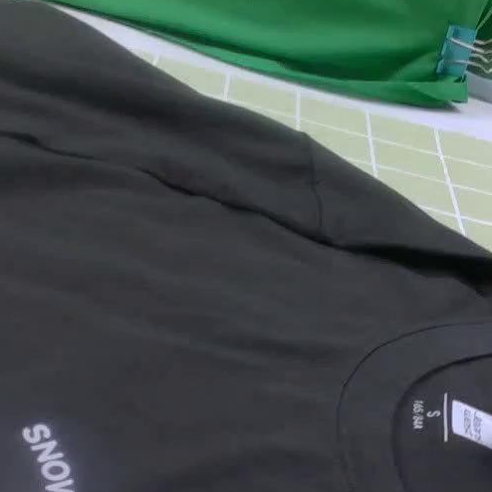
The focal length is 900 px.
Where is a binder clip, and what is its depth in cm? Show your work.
Location: (467, 54)
Endpoints: (464, 79), (476, 31)
Span in pixels = sqrt((476 - 464)^2 + (79 - 31)^2) = 49 px
True span ≈ 3.4 cm
Depth = focal length * true span / span in pixels = 900 * 3.4 / 49 = 62.4 cm
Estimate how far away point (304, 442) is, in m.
0.34
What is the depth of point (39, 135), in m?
0.47
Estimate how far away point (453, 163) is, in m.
0.59
